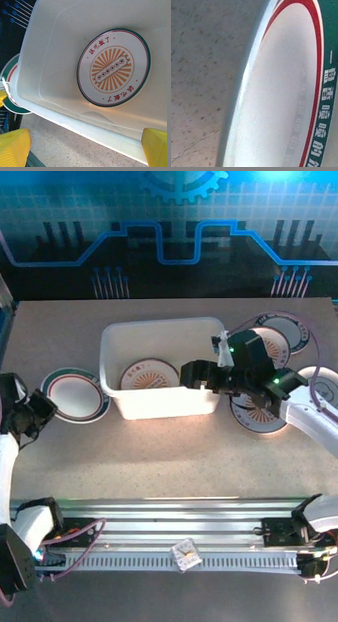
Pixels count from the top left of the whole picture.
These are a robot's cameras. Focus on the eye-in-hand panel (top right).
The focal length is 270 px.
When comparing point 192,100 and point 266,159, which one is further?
point 192,100

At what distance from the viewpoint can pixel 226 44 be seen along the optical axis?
0.255 m

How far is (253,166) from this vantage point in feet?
0.490

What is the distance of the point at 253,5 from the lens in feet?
0.903

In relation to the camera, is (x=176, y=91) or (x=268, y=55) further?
(x=176, y=91)

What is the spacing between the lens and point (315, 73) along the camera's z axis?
0.196 m

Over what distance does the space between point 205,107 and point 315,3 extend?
132 millimetres

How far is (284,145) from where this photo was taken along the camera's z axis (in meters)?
0.182

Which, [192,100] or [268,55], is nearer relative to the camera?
[268,55]

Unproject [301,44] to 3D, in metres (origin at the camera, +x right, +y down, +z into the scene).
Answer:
(0.028, -0.024, 0.171)

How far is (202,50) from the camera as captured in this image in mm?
238

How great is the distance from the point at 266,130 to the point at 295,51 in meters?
0.051

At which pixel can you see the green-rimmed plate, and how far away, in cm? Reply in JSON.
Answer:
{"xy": [288, 111], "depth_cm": 18.1}

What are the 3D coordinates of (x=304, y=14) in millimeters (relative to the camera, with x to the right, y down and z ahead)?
(27, -38, 157)

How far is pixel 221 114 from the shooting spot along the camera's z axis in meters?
0.253

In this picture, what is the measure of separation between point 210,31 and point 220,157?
18.7 cm

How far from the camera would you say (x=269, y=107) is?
15.8 centimetres
